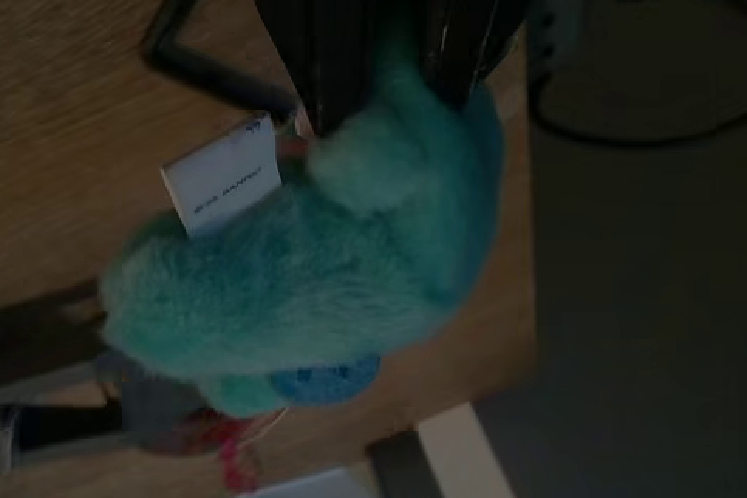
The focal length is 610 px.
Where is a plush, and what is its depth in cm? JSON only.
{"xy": [339, 271], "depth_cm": 9.0}
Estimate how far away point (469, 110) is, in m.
0.09
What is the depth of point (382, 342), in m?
0.10
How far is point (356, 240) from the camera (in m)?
0.09
